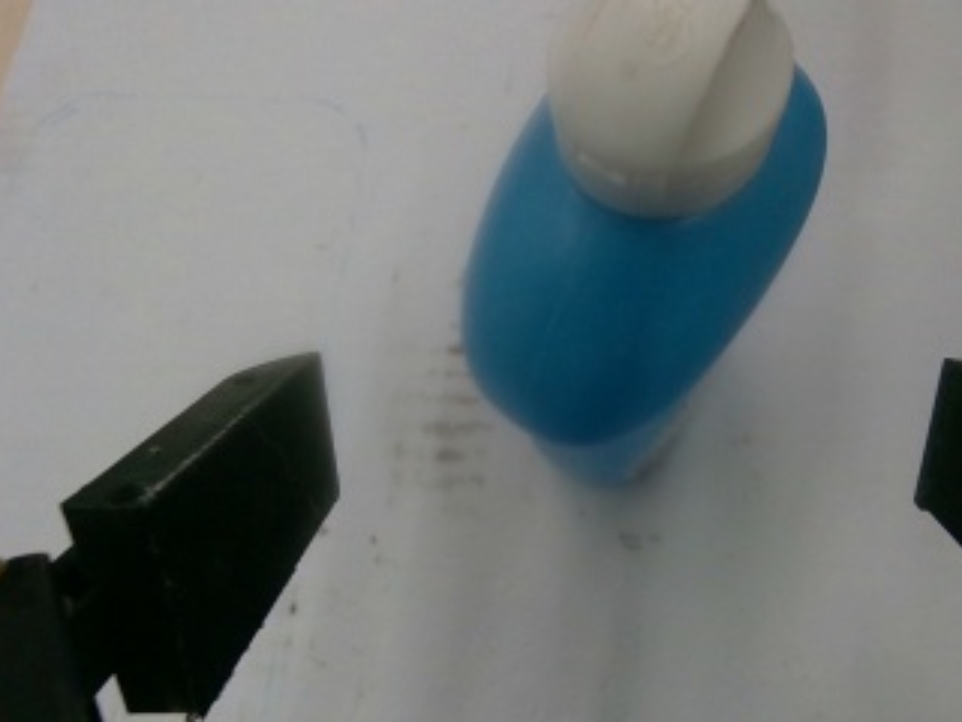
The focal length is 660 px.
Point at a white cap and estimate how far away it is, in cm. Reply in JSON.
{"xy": [671, 67], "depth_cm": 8.0}
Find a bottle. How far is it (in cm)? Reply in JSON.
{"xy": [653, 194], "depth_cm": 9.0}
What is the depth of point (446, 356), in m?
0.28
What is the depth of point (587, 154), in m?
0.09
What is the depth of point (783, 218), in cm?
10.7
